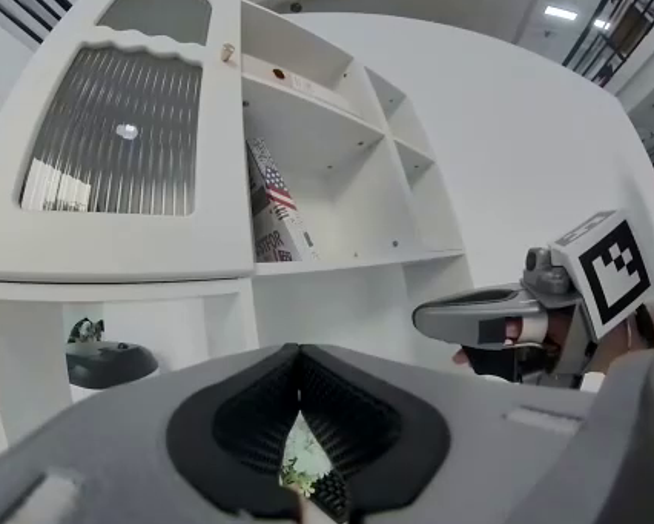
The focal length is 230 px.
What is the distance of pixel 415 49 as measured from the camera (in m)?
0.877

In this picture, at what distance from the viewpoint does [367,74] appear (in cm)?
62.0

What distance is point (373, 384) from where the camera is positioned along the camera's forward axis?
78mm

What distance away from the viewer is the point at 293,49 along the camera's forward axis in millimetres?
493

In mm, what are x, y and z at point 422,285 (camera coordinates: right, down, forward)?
(340, 85, 812)

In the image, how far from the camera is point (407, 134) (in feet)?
2.553

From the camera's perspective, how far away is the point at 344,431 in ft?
0.272

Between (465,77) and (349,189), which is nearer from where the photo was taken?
(349,189)

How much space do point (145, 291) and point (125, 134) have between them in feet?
0.560

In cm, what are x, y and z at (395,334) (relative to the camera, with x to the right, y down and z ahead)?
(25.9, 27.3, 86.7)

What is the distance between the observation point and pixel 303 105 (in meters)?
0.384

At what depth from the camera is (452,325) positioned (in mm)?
177

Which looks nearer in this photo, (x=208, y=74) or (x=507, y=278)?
(x=208, y=74)

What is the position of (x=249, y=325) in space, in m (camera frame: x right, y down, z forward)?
(-0.082, 0.069, 0.238)

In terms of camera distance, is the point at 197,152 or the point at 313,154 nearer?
the point at 197,152

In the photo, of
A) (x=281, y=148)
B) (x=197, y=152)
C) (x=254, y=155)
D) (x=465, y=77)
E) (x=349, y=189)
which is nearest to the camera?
(x=197, y=152)

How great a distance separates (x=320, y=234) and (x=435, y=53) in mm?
1088

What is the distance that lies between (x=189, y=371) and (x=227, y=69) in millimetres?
380

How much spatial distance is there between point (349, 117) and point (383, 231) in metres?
0.280

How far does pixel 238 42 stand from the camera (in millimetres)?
272

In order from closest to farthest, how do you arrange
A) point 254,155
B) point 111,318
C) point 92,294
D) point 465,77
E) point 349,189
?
point 92,294 → point 254,155 → point 349,189 → point 465,77 → point 111,318

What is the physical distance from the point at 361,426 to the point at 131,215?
0.233m

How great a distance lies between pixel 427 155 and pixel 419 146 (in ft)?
0.322
